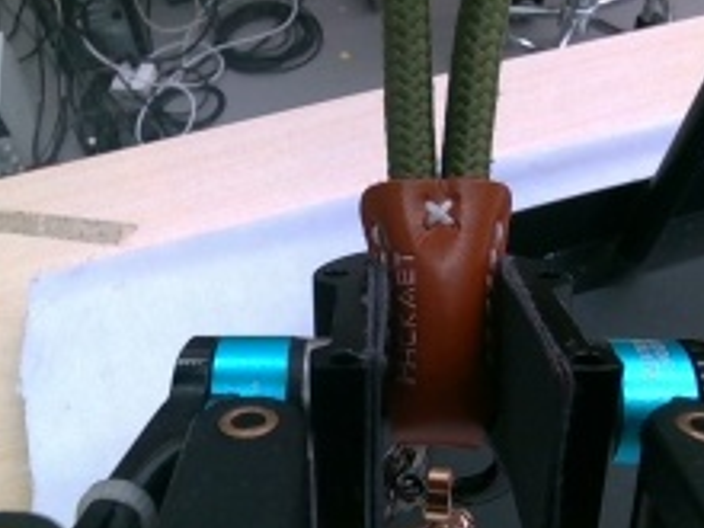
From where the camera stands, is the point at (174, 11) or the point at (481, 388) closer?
point at (481, 388)
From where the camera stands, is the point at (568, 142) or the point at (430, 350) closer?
point at (430, 350)
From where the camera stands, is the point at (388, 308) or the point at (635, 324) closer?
point at (388, 308)
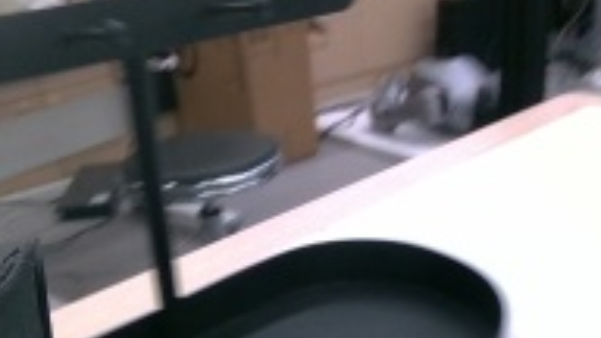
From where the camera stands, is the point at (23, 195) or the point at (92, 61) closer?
point at (92, 61)
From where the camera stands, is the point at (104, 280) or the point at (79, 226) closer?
point at (104, 280)
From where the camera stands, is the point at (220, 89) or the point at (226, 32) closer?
point at (226, 32)
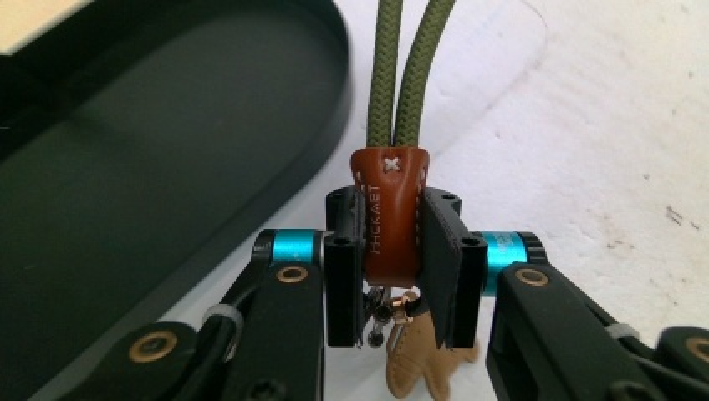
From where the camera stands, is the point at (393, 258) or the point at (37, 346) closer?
point at (393, 258)
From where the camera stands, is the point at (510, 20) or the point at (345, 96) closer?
point at (345, 96)
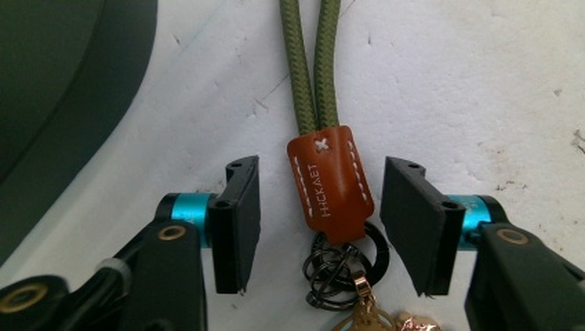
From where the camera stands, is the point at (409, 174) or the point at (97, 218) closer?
point at (409, 174)
